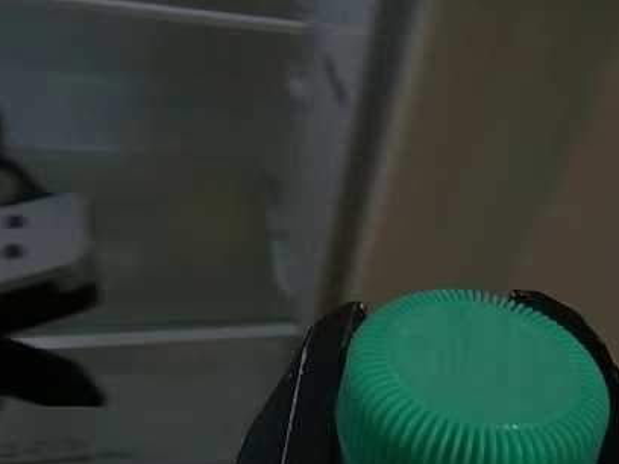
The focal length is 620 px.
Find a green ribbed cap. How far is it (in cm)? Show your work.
Location: (472, 413)
Edges: (342, 388), (596, 460)
Apparent span = √((596 − 342)² + (460 − 388)²) = 264 px
Physical span ≈ 2.8 cm
Depth = focal length × physical span ÷ apparent span = 620 × 2.8 ÷ 264 = 6.6 cm
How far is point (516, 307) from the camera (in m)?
0.079
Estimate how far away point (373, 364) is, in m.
0.067
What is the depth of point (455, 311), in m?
0.077
